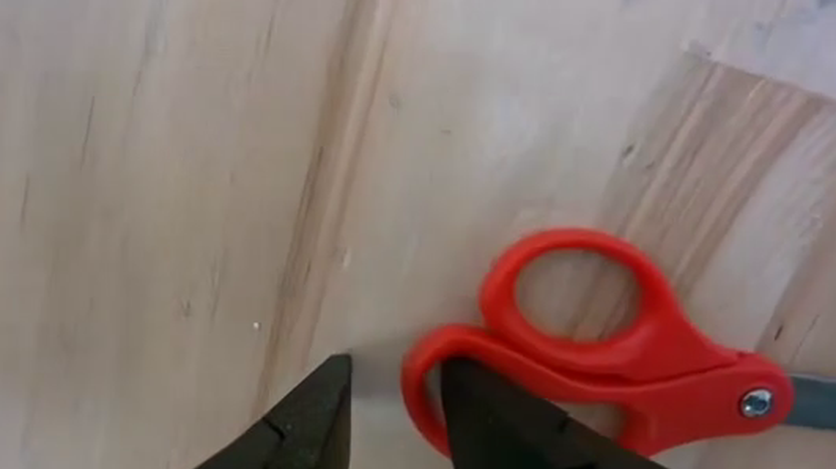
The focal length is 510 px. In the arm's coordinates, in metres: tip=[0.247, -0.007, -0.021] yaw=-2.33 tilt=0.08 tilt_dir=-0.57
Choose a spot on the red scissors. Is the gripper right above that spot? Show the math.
Red scissors: at (690, 387)
Going straight down, the gripper lands at: (397, 372)
Error right in the image ≈ 0.058 m
Error up in the image ≈ 0.000 m
Image right, in the arm's axes = (cos(yaw), sin(yaw)) = (cos(-2.33), sin(-2.33)) = (-0.688, -0.725)
Image up, in the arm's axes = (-sin(yaw), cos(yaw)) = (0.725, -0.688)
Move = error right × image right + error up × image up = 0.058 × (-0.688, -0.725) + 0.000 × (0.725, -0.688) = (-0.040, -0.042) m
New position = tip + move = (0.247, -0.007) + (-0.040, -0.042) = (0.207, -0.049) m
Distance to move = √((-0.040)² + (-0.042)²) = 0.058 m
Lined up (within 0.02 m)? 0.058 ≥ 0.02, so no
